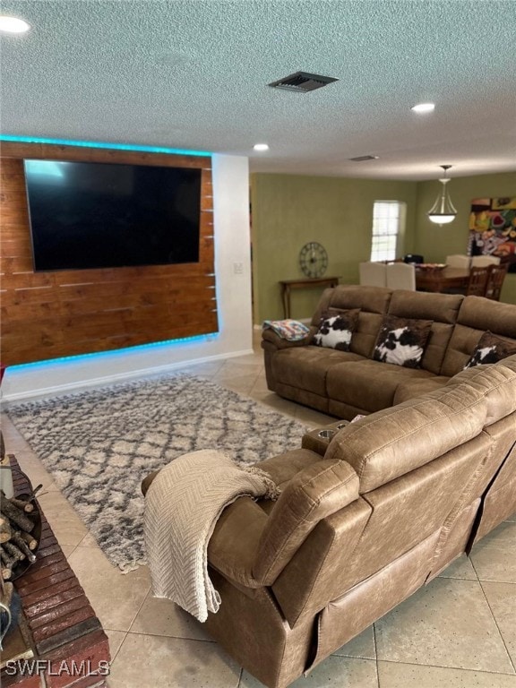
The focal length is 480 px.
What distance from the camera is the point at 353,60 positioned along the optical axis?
2.26m

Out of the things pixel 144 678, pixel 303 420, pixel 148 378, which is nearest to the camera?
pixel 144 678

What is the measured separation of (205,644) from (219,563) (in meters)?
0.60

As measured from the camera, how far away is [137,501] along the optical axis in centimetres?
287

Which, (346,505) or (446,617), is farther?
(446,617)

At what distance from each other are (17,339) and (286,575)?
3.91m

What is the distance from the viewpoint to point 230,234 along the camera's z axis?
224 inches

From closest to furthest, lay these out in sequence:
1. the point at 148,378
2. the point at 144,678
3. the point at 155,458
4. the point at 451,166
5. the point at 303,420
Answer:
the point at 144,678, the point at 155,458, the point at 303,420, the point at 148,378, the point at 451,166

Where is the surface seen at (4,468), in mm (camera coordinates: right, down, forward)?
(-947, 468, 1802)

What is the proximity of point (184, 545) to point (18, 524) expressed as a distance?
65 centimetres

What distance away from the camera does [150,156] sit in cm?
488

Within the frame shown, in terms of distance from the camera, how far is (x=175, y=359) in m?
5.61

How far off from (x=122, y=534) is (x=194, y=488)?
1102mm

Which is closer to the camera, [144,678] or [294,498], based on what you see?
[294,498]

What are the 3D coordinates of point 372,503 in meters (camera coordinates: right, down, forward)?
(0.32, 0.44, 1.33)

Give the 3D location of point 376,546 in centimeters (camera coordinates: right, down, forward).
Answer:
(37, 63, 149)

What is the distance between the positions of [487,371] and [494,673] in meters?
1.09

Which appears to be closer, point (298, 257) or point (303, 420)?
point (303, 420)

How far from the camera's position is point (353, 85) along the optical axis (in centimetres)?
265

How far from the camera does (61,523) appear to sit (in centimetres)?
269

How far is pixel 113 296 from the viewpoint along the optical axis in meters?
4.96

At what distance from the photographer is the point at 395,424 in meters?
1.45

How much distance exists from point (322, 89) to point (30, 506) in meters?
2.54
